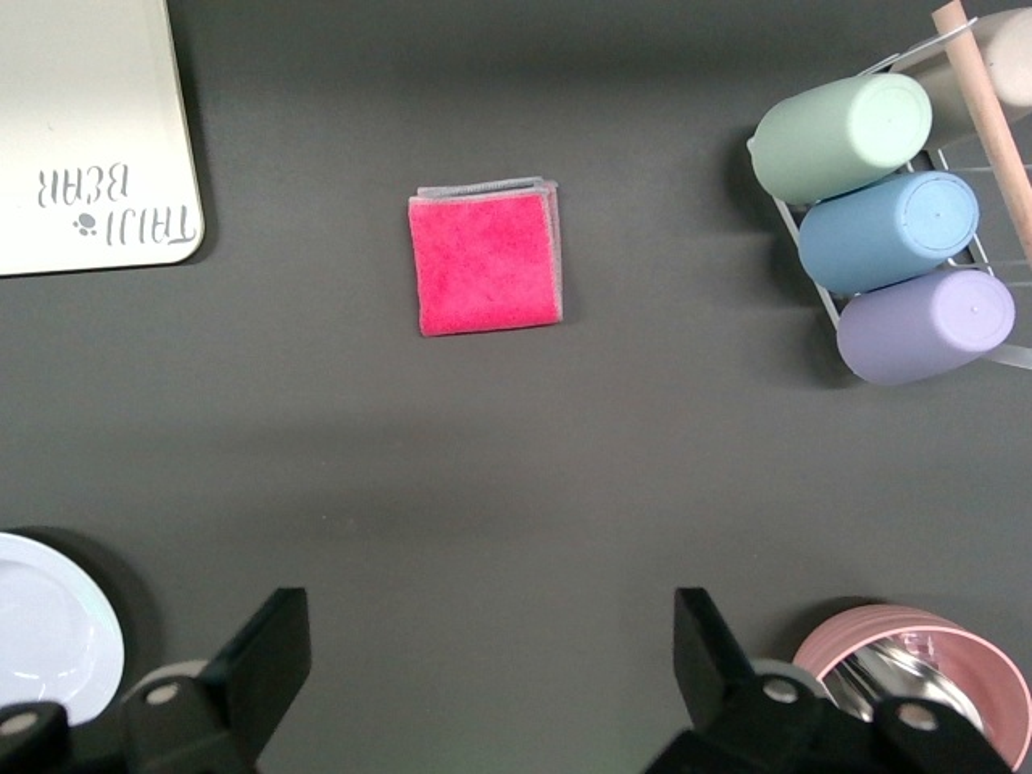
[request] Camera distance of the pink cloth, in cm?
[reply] Measured from the camera, the pink cloth is 51.4 cm away.
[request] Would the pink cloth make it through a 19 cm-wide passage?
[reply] yes
